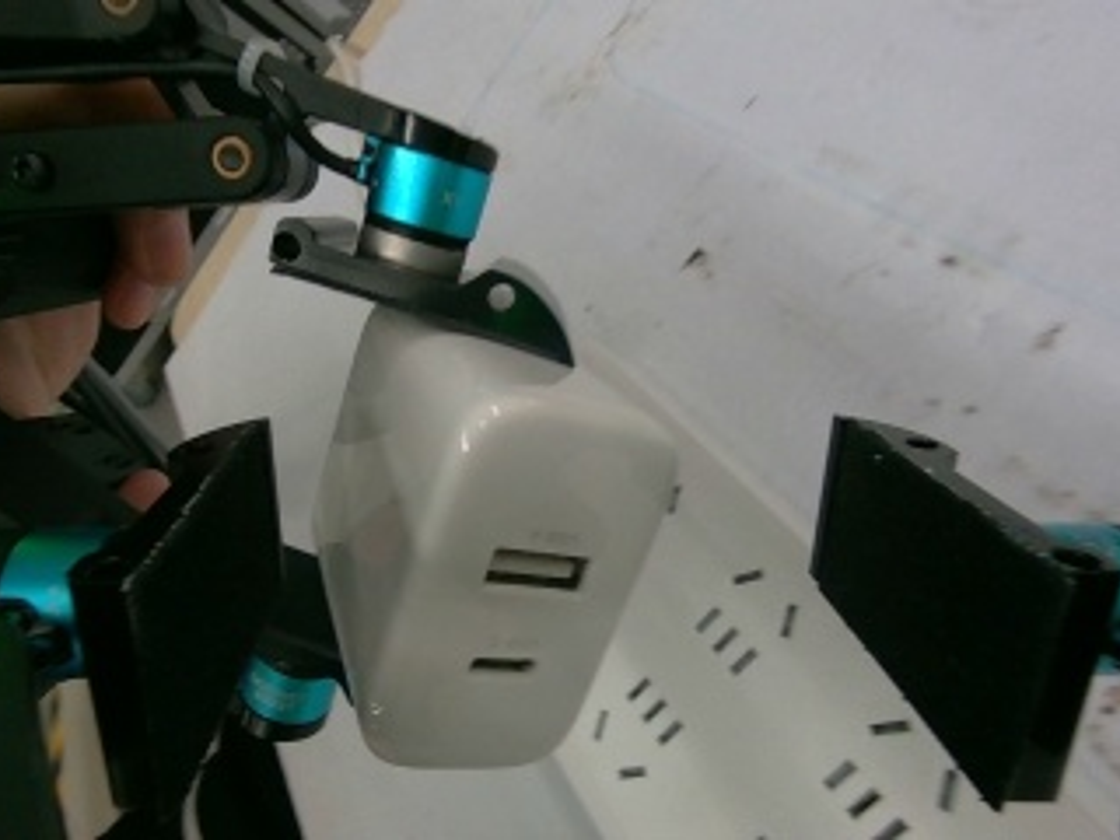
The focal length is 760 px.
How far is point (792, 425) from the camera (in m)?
0.215
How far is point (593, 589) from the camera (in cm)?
7.1
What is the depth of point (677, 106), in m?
0.282
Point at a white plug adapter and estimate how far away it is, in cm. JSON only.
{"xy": [498, 488], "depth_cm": 6.6}
